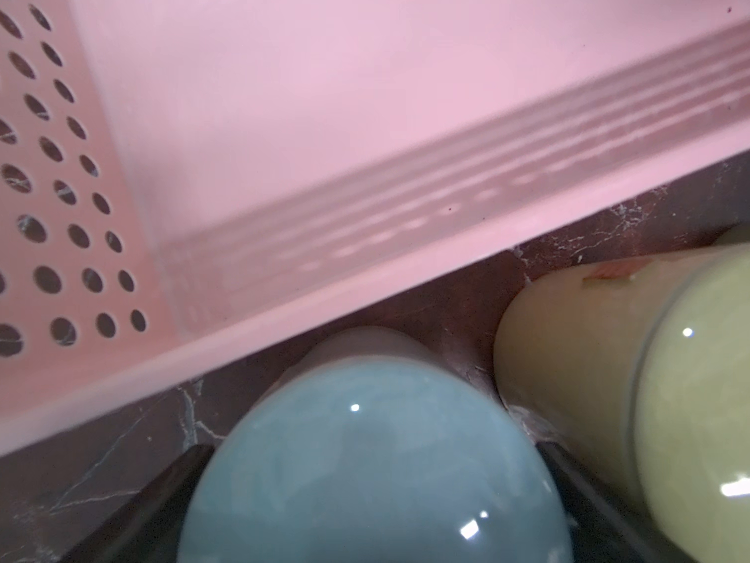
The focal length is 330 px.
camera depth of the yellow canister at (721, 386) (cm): 7
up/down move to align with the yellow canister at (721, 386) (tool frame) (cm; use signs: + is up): 4
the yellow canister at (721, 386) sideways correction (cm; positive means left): -7
